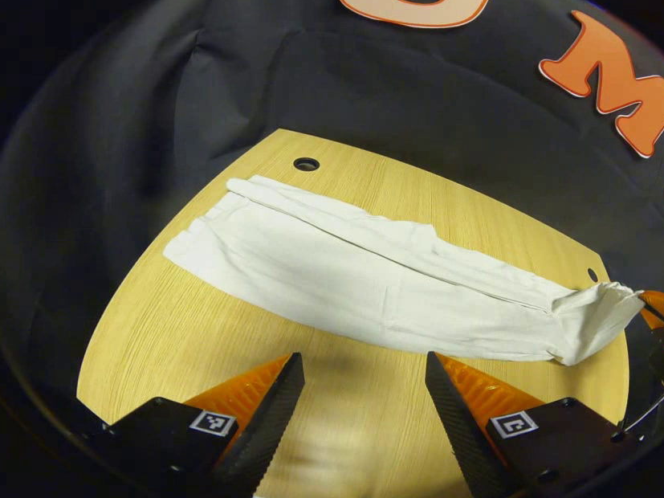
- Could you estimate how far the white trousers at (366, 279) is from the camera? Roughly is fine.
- about 28cm
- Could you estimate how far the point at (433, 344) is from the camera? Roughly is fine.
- about 24cm
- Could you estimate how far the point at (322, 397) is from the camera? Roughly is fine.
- about 19cm
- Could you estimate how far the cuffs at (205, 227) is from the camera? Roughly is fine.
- about 29cm
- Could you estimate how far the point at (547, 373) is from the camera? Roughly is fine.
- about 22cm
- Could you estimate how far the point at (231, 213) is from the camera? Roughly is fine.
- about 31cm
